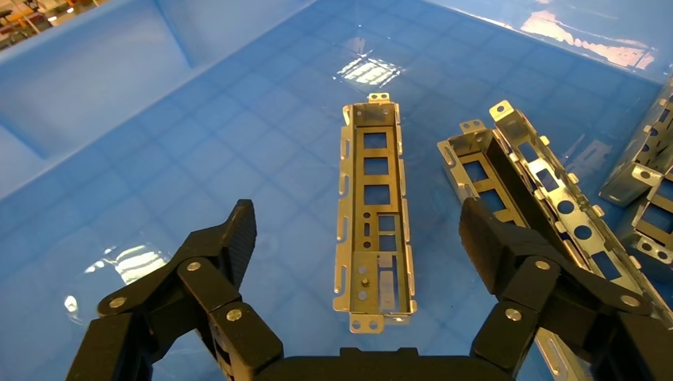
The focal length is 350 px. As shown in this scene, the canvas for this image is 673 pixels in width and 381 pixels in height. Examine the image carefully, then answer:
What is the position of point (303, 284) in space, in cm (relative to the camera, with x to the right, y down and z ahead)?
(-1.8, 4.7, 18.0)

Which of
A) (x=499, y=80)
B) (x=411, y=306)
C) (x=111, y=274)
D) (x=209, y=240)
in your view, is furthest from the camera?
(x=499, y=80)

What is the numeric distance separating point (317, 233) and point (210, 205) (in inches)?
2.74

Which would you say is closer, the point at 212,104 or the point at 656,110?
the point at 656,110

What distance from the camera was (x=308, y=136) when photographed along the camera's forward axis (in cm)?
23.6

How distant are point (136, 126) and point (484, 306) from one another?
0.26 meters

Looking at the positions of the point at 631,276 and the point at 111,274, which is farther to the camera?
the point at 111,274

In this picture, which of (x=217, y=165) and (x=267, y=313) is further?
(x=217, y=165)

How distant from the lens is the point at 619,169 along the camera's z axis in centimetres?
18.6

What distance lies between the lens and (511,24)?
27.7 centimetres

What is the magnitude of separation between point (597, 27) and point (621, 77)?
0.04m

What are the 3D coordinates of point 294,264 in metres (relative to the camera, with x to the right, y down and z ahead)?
(-0.023, 0.038, 0.187)

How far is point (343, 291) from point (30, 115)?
227 millimetres

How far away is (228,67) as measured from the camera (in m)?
0.29

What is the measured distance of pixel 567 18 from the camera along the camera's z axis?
0.815ft

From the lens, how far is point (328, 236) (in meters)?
0.19

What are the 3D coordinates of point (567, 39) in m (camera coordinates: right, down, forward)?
(0.172, -0.116, 0.256)

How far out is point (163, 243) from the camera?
200mm

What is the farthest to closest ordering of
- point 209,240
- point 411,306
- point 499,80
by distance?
point 499,80 → point 411,306 → point 209,240

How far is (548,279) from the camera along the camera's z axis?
0.326ft

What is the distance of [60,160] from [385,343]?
250 mm

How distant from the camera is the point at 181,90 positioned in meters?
0.27

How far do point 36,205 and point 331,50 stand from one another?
0.24 m
